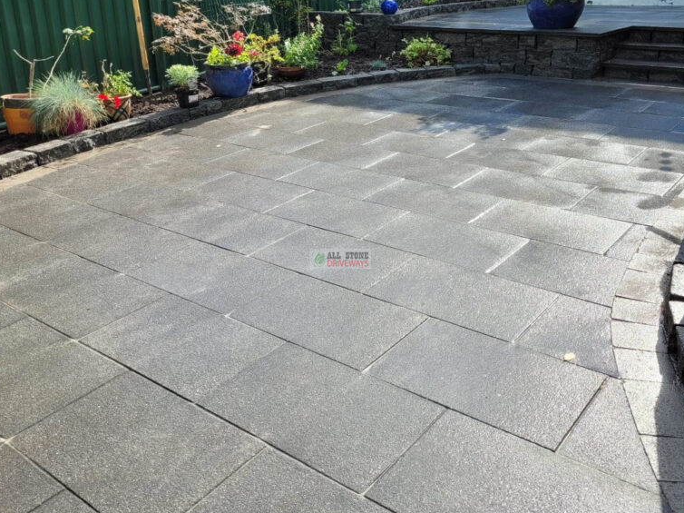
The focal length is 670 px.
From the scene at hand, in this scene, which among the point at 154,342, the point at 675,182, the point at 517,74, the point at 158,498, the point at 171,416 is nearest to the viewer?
the point at 158,498

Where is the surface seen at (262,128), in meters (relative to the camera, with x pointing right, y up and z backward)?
(-0.87, 1.39, -7.34)

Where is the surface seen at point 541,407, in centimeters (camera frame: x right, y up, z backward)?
(85, -64, -287)

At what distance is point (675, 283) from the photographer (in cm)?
344

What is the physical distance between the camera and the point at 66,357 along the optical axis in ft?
10.9

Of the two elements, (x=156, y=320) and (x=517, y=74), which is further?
(x=517, y=74)

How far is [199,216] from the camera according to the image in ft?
16.5

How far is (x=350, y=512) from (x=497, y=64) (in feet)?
27.7

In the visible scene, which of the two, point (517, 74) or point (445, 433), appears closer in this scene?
point (445, 433)

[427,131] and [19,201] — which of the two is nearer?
[19,201]

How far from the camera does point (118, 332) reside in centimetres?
353

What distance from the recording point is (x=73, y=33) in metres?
7.18

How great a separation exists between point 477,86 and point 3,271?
6491mm

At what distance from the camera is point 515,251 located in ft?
13.9

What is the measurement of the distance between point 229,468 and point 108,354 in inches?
43.1

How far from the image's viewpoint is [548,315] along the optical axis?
3537mm

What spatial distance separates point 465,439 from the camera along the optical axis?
8.87 feet

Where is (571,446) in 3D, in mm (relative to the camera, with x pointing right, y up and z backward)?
(901, -746, -2644)

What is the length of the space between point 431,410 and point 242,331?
113 centimetres

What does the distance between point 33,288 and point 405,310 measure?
7.31 ft

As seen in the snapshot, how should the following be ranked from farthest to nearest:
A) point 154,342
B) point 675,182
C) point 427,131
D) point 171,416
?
1. point 427,131
2. point 675,182
3. point 154,342
4. point 171,416

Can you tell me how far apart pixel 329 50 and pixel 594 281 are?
798 centimetres

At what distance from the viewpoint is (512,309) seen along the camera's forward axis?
3.61 metres
